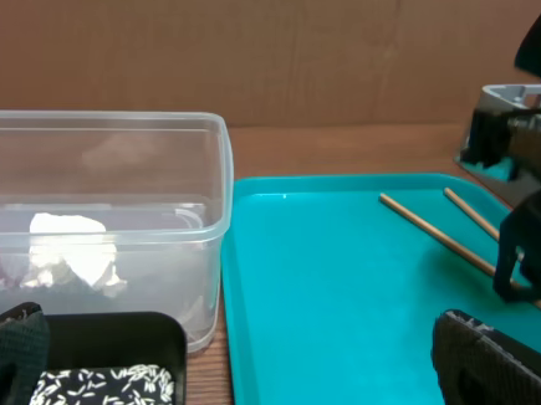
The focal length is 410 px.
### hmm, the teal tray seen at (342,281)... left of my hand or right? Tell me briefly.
Looks like right.

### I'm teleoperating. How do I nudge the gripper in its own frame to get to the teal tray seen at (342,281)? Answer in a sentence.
It's 8.5 cm right, 15.2 cm down and 19.8 cm forward.

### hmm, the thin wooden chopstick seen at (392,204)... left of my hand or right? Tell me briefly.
Looks like right.

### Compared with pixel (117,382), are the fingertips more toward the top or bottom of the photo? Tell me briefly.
The fingertips are nearer the top of the photo than pixel (117,382).

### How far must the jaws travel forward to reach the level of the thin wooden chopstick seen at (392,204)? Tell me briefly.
30.5 cm in the pointing direction.

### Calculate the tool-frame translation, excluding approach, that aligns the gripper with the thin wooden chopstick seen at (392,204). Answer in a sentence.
Shift 15.9 cm right and 13.7 cm down.

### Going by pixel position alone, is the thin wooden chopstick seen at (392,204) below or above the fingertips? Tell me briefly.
In the photo, the thin wooden chopstick seen at (392,204) is above the fingertips.

